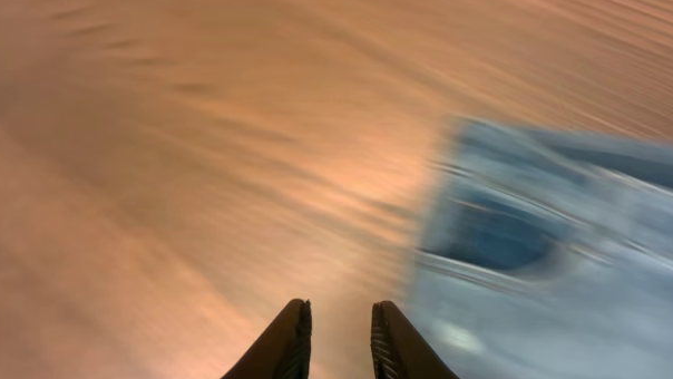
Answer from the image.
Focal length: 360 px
### How far off is pixel x=246, y=302 from whoever took this picture?
Close to 251 mm.

### How much is the distance from pixel x=85, y=97 to pixel x=101, y=362?
Just about 204 mm.

### How far does pixel x=657, y=307 sit from pixel x=246, y=302?
Best guess: 262 mm.

### What is the depth value of pixel x=101, y=362?
Maybe 258 mm.

### Pixel x=657, y=307 and pixel x=85, y=97: which is further from the camera?
My answer is pixel x=85, y=97.

### What depth does the camera see pixel x=142, y=147 at?
Somewhere near 278 mm.

### Need depth of pixel x=527, y=280 from the camera.
Somewhere near 231 mm.

### the depth at pixel x=244, y=235?
About 258 mm.

